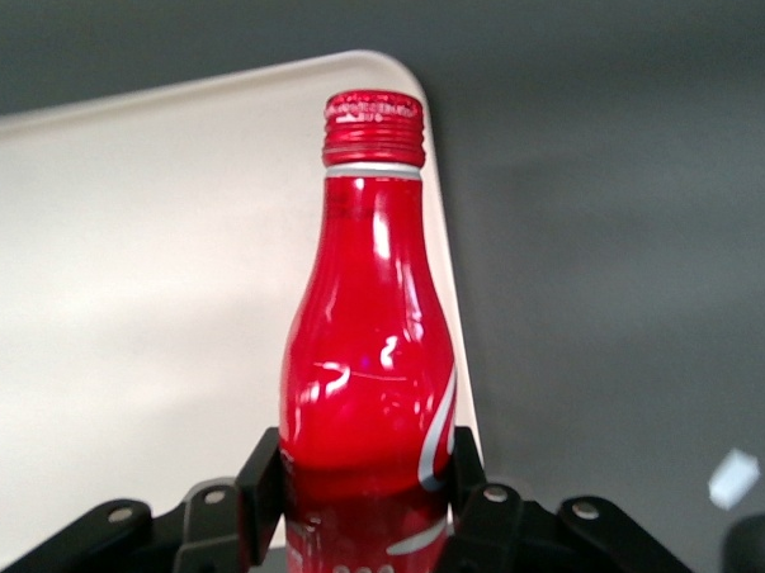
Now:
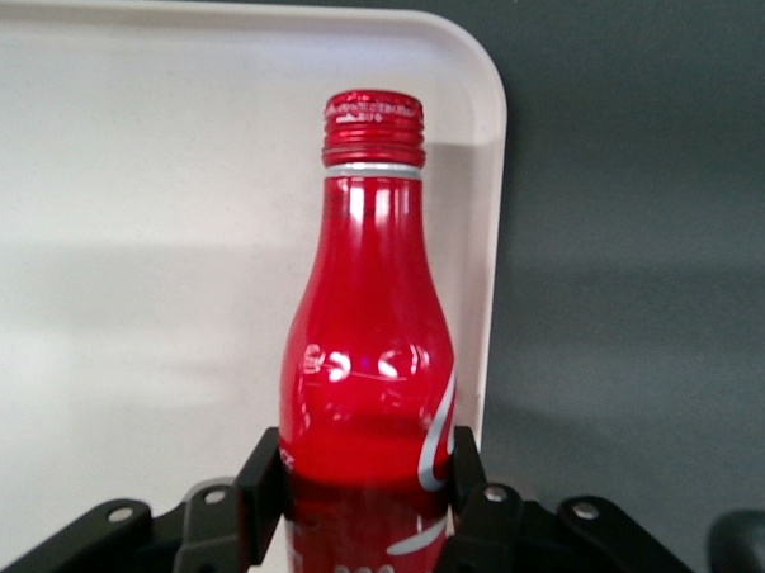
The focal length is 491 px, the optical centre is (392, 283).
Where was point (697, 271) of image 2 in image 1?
[580, 179]
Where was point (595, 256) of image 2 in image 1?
[508, 184]
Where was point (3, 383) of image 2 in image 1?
[130, 360]
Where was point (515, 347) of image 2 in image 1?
[468, 259]
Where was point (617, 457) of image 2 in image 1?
[556, 319]
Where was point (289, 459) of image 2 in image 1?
moved
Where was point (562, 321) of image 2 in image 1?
[496, 233]
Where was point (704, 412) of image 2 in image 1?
[609, 275]
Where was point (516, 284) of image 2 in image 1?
[459, 215]
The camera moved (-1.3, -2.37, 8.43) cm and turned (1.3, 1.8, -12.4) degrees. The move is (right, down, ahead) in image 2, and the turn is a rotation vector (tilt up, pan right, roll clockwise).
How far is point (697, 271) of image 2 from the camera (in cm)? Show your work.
Match in image 1: (580, 179)
Lens distortion: small
With the camera's turn undone = (580, 179) rotated by (-1.3, -1.8, 12.4) degrees = (578, 232)
Disparity in x = 578 - 697 = -119 px
Pixels from centre = 578 - 392 = 186 px
Depth = (focal length × move right - pixels from centre × move ahead) / disparity = (491 × (-1.3) - 186 × 8.43) / (-119) = (-638.3 - 1567.98) / (-119) = -2206.28 / (-119) = 18.5 cm
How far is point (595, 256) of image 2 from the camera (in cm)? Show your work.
Match in image 1: (508, 184)
Lens distortion: small
With the camera's turn undone = (508, 184) rotated by (-1.3, -1.8, 12.4) degrees = (509, 221)
Disparity in x = 509 - 595 = -86 px
Pixels from centre = 509 - 392 = 117 px
Depth = (focal length × move right - pixels from centre × move ahead) / disparity = (491 × (-1.3) - 117 × 8.43) / (-86) = (-638.3 - 986.31) / (-86) = -1624.61 / (-86) = 18.9 cm
